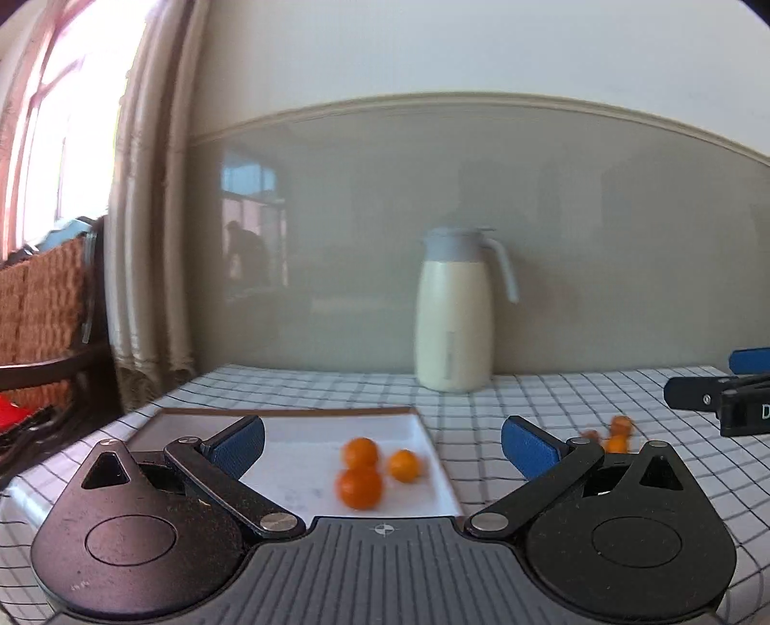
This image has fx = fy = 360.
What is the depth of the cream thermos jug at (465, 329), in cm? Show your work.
Physical span ≈ 26.6 cm
Edge pixels: (461, 391), (472, 228)
Span in the image = √((472 - 461)² + (391 - 228)²) = 163 px
Distance from the camera = focal length · physical span / span in the image = 360 · 26.6 / 163 = 58.7 cm
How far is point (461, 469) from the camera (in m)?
0.363
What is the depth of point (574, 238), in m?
0.612
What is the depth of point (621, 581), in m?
0.038
